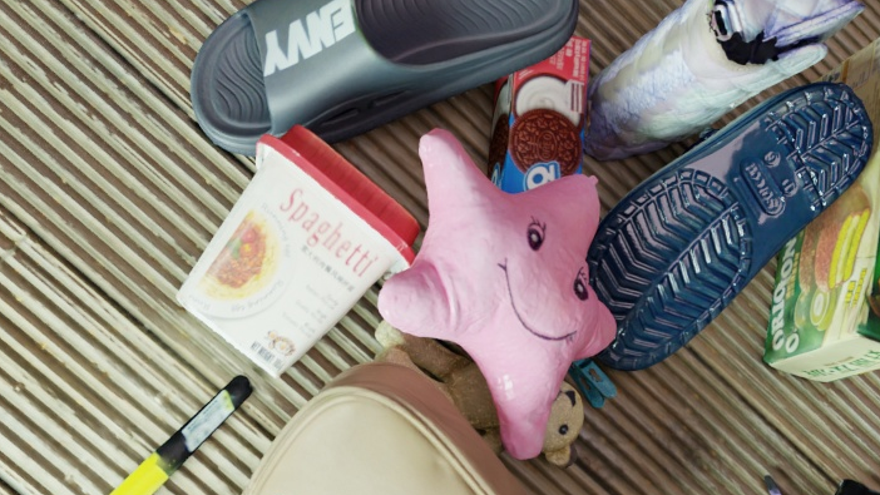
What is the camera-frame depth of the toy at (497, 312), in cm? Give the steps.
Edge pixels: (431, 130), (528, 459)
True size across the view ≈ 20.7 cm
Apparent size = √((528 − 431)² + (459 − 130)²) = 343 px
Focal length ≈ 1150 px
Depth = focal length × true size / apparent size = 1150 × 20.7 / 343 = 69.4 cm
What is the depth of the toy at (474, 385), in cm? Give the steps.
Edge pixels: (376, 359), (583, 424)
True size across the view ≈ 14.2 cm
Apparent size = √((583 − 376)² + (424 − 359)²) = 217 px
Depth = focal length × true size / apparent size = 1150 × 14.2 / 217 = 75.3 cm
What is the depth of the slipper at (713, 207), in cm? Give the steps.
Edge pixels: (598, 361), (861, 101)
True size across the view ≈ 26.0 cm
Apparent size = √((861 − 598)² + (361 − 101)²) = 370 px
Depth = focal length × true size / apparent size = 1150 × 26.0 / 370 = 80.8 cm
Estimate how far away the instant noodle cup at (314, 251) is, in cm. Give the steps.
Edge pixels: (361, 171), (224, 341)
True size across the view ≈ 13.4 cm
Apparent size = √((361 − 224)² + (341 − 171)²) = 218 px
Depth = focal length × true size / apparent size = 1150 × 13.4 / 218 = 70.7 cm
